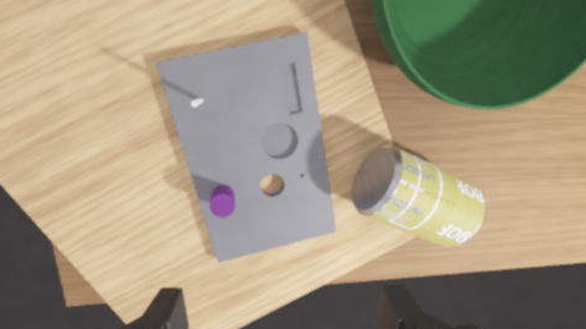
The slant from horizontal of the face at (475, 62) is 41°.
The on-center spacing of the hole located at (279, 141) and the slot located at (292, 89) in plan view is 5.0 centimetres.
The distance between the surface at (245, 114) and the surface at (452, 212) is 21.3 centimetres.
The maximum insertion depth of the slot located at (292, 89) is 0.4 centimetres.
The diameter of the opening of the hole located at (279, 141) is 3.6 centimetres.
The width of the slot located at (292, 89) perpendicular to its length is 1.2 centimetres.
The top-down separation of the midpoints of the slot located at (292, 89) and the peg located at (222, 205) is 12.4 centimetres.
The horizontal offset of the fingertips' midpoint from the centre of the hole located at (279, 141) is 4.8 centimetres.
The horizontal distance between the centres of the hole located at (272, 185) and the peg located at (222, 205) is 5.1 centimetres.
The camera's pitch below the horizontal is 71°.
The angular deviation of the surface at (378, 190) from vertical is 0°.
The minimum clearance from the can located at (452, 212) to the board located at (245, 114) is 2.1 centimetres.
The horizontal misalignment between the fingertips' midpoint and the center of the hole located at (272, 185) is 2.3 centimetres.
